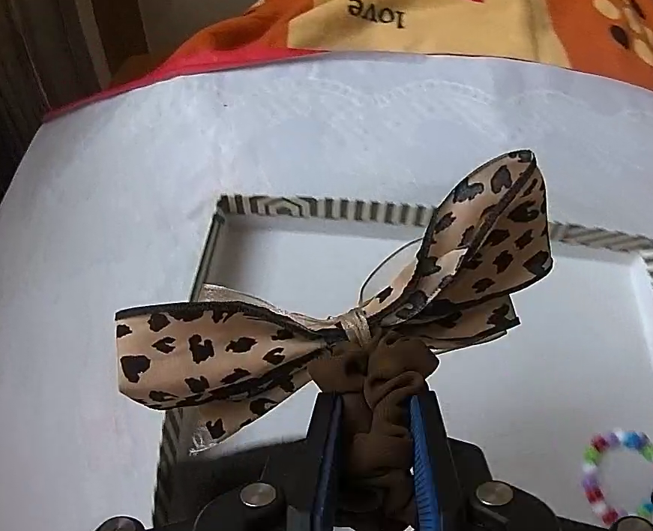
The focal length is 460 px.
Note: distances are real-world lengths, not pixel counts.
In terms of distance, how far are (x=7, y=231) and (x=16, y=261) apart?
0.04 meters

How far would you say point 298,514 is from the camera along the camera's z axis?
0.07 m

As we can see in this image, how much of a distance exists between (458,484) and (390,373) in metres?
0.04

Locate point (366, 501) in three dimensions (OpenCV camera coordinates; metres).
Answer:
(0.009, 0.061, 0.108)

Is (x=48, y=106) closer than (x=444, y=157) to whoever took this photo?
No

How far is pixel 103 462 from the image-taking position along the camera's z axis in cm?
23.3

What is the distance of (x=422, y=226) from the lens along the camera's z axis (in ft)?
1.02

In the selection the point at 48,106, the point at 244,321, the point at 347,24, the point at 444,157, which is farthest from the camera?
the point at 48,106

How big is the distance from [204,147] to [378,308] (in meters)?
0.26

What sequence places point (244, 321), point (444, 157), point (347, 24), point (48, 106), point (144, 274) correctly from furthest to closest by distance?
1. point (48, 106)
2. point (347, 24)
3. point (444, 157)
4. point (144, 274)
5. point (244, 321)

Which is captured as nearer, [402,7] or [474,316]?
[474,316]

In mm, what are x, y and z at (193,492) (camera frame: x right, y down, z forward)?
(-66, 107, 195)

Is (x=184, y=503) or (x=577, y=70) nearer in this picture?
(x=184, y=503)

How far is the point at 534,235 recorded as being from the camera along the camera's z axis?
5.02 inches

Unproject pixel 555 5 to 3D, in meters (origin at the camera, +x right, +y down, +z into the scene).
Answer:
(0.236, -0.285, 0.394)

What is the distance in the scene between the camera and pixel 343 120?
0.34m

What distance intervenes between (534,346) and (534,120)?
0.623ft

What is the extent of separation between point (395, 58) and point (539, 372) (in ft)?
0.89

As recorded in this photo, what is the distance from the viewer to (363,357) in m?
0.12

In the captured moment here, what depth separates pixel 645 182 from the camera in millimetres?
340

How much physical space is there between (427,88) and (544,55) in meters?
0.13

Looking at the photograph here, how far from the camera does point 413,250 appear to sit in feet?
1.05

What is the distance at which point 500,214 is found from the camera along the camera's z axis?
0.396ft
